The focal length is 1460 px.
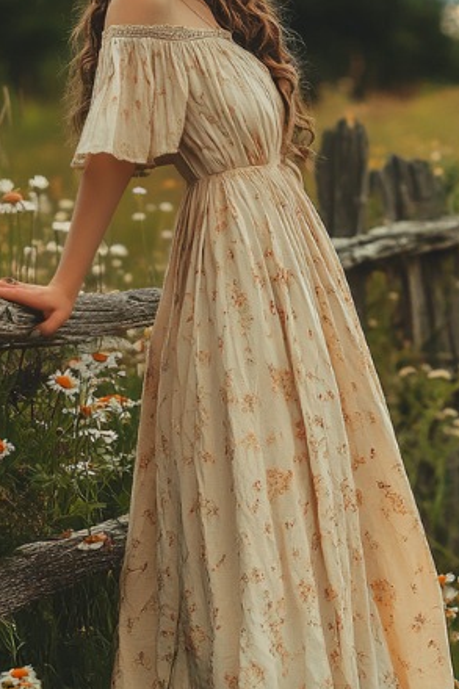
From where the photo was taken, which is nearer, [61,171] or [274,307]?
[274,307]

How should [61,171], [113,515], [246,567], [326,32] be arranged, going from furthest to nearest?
[326,32] → [61,171] → [113,515] → [246,567]

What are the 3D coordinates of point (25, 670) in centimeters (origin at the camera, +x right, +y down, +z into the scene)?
(-37, 59, 265)

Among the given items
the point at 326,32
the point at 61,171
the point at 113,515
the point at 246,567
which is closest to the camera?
the point at 246,567

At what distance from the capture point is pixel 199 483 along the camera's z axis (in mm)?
2737

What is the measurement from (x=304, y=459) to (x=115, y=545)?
0.67 meters

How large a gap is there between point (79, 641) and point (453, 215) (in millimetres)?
3100

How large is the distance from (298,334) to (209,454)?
0.29 metres

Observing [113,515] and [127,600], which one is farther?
[113,515]

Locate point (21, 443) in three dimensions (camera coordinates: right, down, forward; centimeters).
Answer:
(-45, 21, 318)

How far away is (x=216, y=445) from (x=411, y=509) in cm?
47

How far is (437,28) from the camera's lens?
52516 millimetres

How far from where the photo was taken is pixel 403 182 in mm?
5429

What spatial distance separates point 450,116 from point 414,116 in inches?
18.9

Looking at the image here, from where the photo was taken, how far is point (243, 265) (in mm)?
2800

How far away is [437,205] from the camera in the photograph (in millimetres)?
5564

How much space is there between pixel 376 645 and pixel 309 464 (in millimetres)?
424

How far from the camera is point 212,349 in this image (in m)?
2.78

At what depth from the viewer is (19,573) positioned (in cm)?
290

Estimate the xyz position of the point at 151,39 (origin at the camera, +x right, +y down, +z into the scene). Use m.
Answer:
(-0.15, -0.59, 2.83)

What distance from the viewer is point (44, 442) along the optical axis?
10.5ft

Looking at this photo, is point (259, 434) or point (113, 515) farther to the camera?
point (113, 515)

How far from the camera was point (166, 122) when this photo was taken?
110 inches
